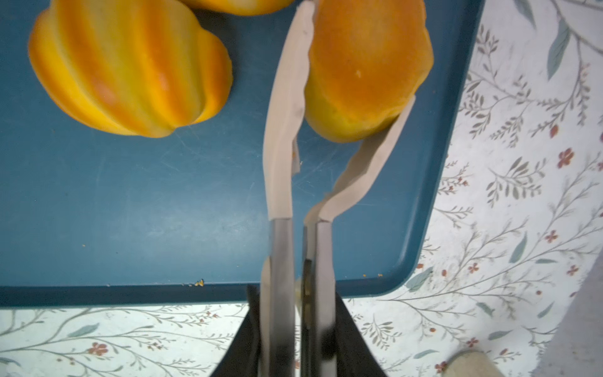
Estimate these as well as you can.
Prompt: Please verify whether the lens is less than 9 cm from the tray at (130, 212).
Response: nope

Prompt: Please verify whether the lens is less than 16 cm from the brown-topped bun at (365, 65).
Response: yep

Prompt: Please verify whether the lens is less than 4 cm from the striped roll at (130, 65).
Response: nope

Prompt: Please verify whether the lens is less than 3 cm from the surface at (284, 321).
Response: nope

